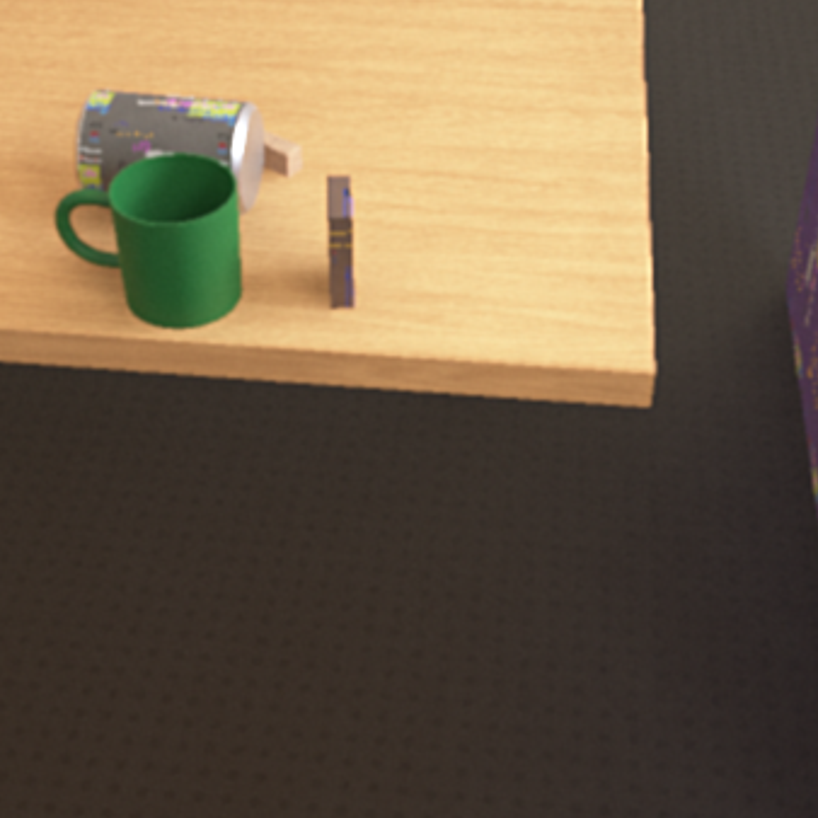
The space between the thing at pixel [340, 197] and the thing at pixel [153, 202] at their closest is 52 mm.
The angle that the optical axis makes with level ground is 42 deg.
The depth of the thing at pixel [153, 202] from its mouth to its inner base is 75 mm.
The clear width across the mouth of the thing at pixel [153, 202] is 73 mm.
